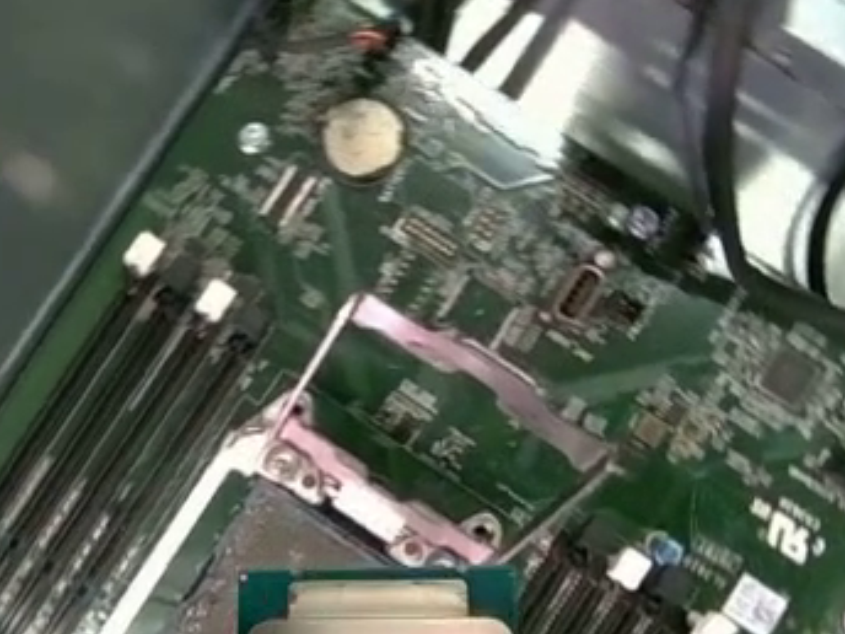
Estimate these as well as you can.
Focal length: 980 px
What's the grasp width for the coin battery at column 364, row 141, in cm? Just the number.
2.1

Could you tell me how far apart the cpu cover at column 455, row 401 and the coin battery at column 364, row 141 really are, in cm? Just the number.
6.9

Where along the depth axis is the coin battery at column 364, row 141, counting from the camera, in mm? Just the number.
244

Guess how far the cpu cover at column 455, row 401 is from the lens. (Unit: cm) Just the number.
24.4

